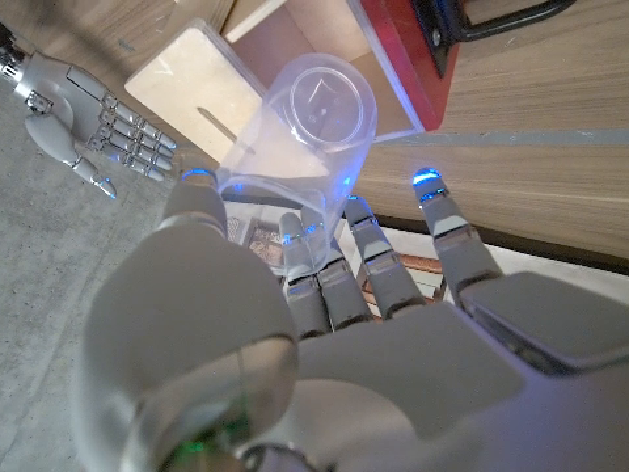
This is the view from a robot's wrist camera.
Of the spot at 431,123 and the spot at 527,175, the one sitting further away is the spot at 527,175.
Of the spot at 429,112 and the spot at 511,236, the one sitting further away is the spot at 511,236.
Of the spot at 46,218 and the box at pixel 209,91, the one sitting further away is the spot at 46,218.
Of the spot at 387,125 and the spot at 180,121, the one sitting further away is the spot at 180,121.
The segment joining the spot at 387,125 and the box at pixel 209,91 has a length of 5.2 in.
